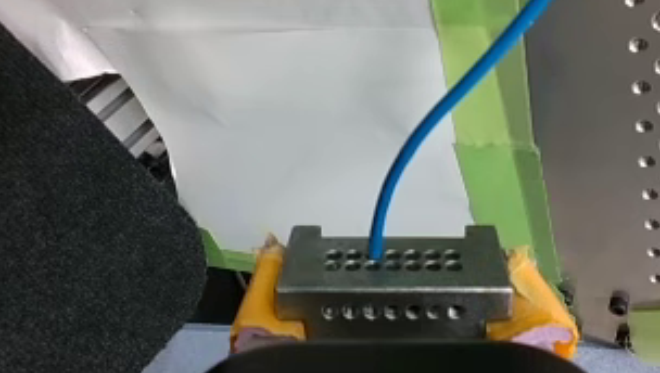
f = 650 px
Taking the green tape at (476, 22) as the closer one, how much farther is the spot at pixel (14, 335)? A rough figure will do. 6 inches
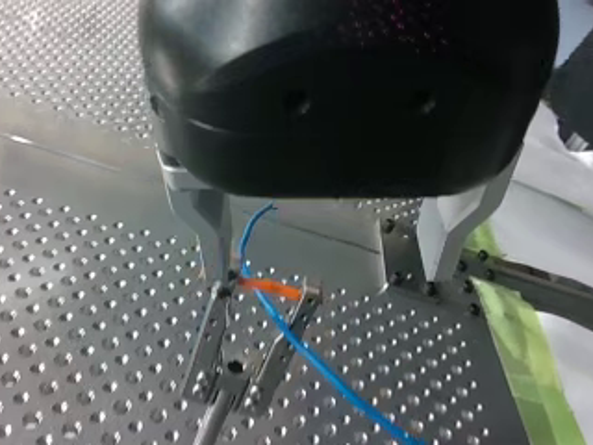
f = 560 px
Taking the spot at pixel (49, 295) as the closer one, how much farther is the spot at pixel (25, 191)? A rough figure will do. 3 inches
